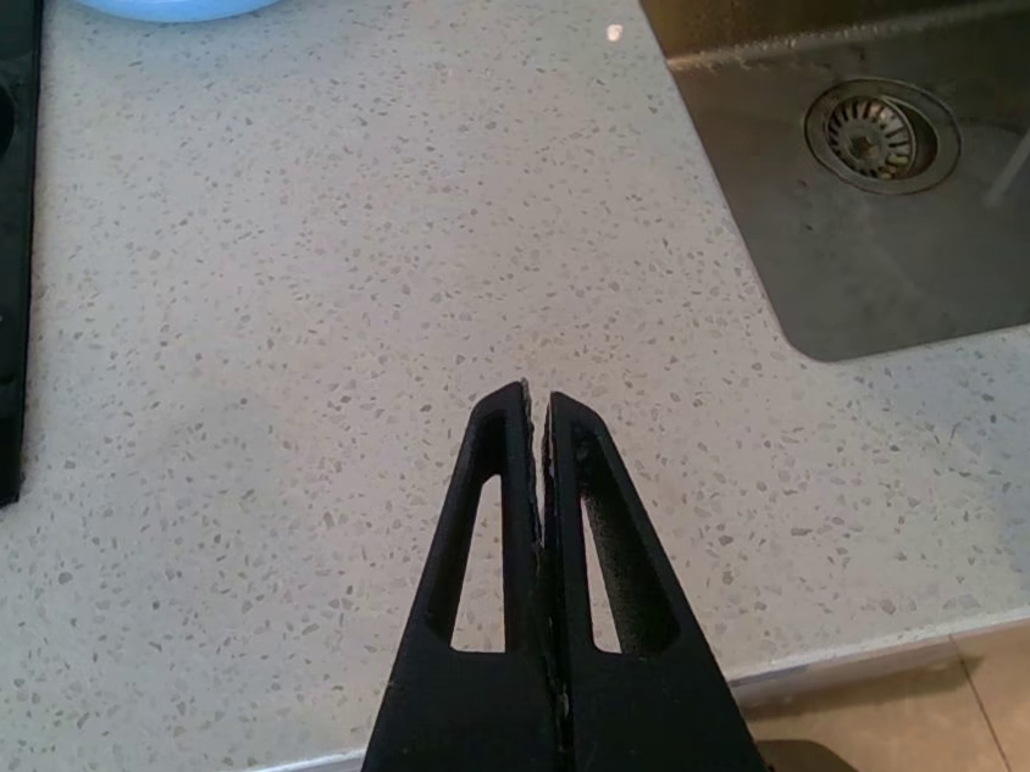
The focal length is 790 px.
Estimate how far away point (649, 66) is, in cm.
35.0
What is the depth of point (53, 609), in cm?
27.1
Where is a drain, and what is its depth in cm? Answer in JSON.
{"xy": [879, 126], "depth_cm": 33.7}
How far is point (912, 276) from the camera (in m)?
0.30
